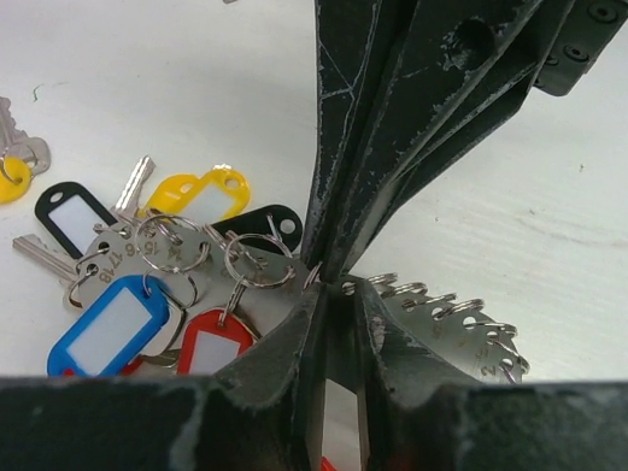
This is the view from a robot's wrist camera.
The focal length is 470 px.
Q: the point at (211, 290) vs the point at (569, 162), which is further away
Answer in a sentence.
A: The point at (569, 162) is further.
Q: the point at (582, 454) vs the point at (594, 354), which is further away
Answer in a sentence.
A: The point at (594, 354) is further.
Q: the point at (181, 109) vs the point at (303, 353), which is further away
Answer in a sentence.
A: The point at (181, 109) is further.
Q: i need the depth for the point at (594, 71)
Tell me briefly.
A: Somewhere near 24.8 cm.
Q: Give an estimate of the distance between the point at (569, 162) and the point at (582, 454). Tell me briefly.
A: 22.5 cm
Q: Length of the straight line joining the point at (181, 109) and the point at (211, 290)? Answer in a sentence.
A: That's roughly 11.3 cm.
